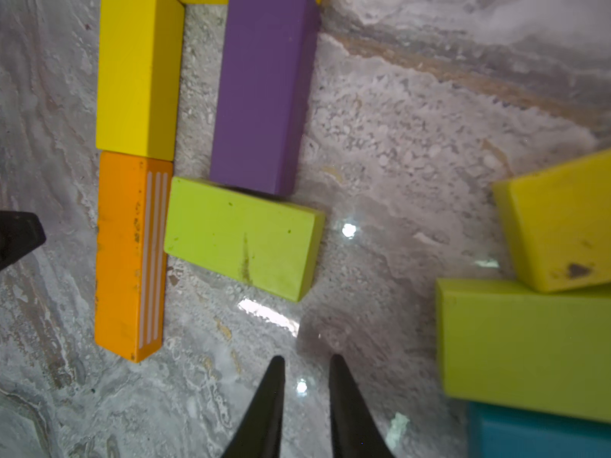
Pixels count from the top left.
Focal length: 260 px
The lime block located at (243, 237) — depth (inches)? approx. 3.6 inches
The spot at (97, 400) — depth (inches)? approx. 6.0 inches
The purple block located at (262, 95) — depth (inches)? approx. 3.3 inches
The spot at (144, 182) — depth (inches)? approx. 4.1 inches
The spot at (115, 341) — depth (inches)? approx. 4.8 inches
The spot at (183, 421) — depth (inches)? approx. 5.2 inches
